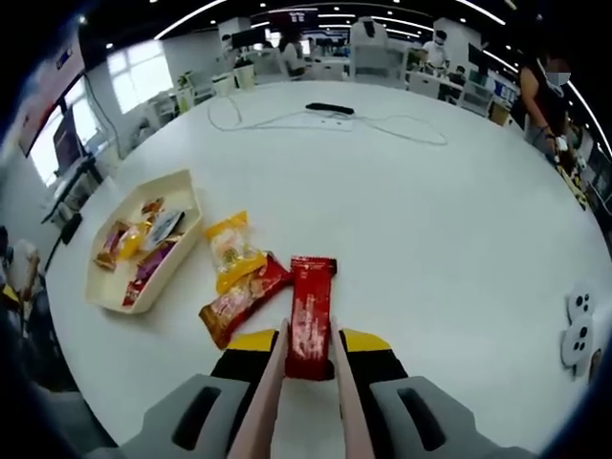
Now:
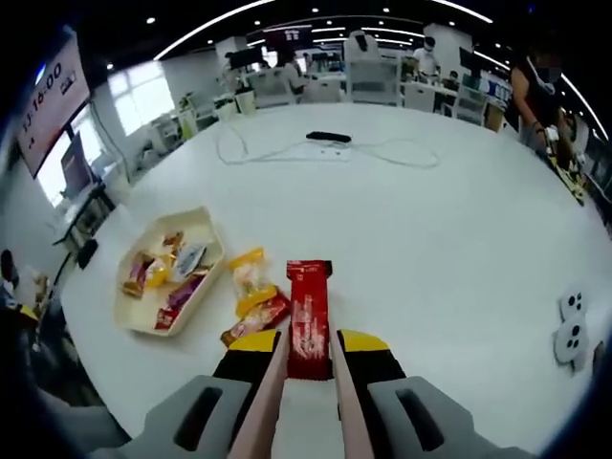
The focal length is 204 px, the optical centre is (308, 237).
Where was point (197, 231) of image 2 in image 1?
[177, 197]
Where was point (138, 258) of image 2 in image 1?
[114, 228]
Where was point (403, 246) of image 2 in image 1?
[411, 219]
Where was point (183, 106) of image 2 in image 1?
[181, 84]
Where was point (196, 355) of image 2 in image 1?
[164, 337]
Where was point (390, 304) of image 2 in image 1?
[398, 285]
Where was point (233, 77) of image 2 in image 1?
[234, 57]
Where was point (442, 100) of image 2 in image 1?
[447, 93]
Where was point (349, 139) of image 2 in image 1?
[352, 111]
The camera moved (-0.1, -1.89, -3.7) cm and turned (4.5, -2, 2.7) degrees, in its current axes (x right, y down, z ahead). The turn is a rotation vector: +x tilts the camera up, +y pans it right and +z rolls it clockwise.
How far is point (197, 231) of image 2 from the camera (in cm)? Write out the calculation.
Same point in image 1: (177, 197)
Lens distortion: too large to triangulate
Depth ≈ 27.9 cm
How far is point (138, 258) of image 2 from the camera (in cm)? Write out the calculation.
Same point in image 1: (114, 228)
Lens distortion: too large to triangulate
Depth ≈ 23.5 cm
